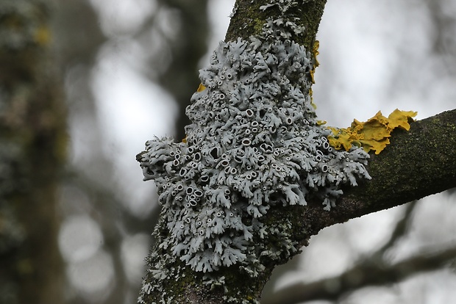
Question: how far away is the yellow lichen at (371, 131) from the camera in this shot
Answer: 0.227 meters

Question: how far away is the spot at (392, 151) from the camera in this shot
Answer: 0.222 meters

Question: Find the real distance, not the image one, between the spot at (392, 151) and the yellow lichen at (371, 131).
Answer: 0.009 meters

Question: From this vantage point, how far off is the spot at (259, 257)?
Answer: 0.210 meters

